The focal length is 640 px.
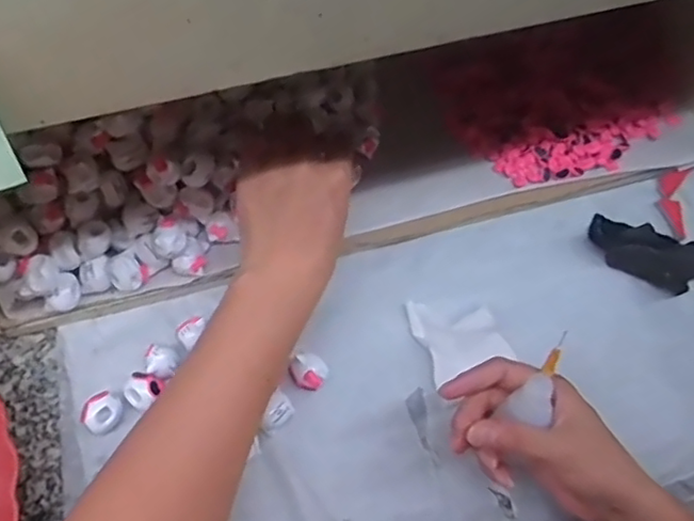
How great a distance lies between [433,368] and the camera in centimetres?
43.8

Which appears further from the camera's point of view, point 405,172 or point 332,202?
point 405,172

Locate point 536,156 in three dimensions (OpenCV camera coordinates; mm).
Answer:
(145, -80, 495)

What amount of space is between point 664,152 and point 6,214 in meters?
0.49

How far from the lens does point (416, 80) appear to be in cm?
50.3

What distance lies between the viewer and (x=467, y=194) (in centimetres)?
49.7

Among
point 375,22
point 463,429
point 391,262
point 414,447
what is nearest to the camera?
point 375,22

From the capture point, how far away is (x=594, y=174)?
49.8 cm

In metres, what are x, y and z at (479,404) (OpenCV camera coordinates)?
(0.079, 0.086, 0.386)

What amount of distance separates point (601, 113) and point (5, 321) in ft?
1.51

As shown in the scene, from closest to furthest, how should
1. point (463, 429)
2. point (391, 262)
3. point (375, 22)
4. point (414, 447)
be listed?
point (375, 22)
point (463, 429)
point (414, 447)
point (391, 262)

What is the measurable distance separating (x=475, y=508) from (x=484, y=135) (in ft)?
0.90

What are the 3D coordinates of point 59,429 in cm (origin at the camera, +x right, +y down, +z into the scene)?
(-18.7, 11.0, 41.3)

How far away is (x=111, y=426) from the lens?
0.40m

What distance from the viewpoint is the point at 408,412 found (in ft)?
1.41

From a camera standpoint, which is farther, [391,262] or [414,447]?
[391,262]

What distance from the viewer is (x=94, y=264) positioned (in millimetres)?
420

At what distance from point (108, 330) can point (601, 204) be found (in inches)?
14.96

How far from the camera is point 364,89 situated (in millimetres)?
488

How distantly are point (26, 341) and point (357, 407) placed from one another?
0.758 feet

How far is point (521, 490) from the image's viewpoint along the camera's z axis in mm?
415

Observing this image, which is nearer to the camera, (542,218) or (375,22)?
(375,22)

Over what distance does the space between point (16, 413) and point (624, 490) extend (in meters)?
0.38
